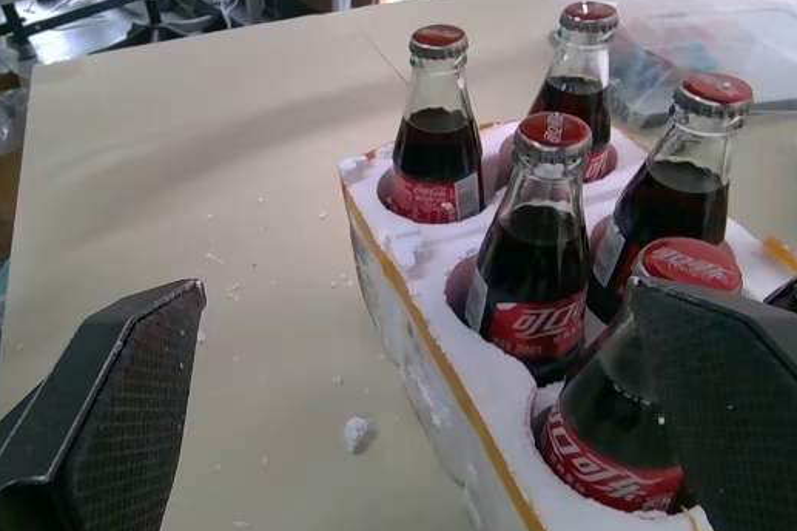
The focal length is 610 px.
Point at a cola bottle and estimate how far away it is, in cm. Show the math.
Location: (675, 195)
Edge pixels: (633, 178), (723, 231)
Size in pixels = sqrt((723 - 633)^2 + (231 - 178)^2) = 104 px
Physical size: about 4.4 cm
Depth = focal length * physical size / size in pixels = 610 * 4.4 / 104 = 25.8 cm
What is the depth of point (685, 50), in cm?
61.0
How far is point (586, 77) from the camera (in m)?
0.323
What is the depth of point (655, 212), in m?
0.268
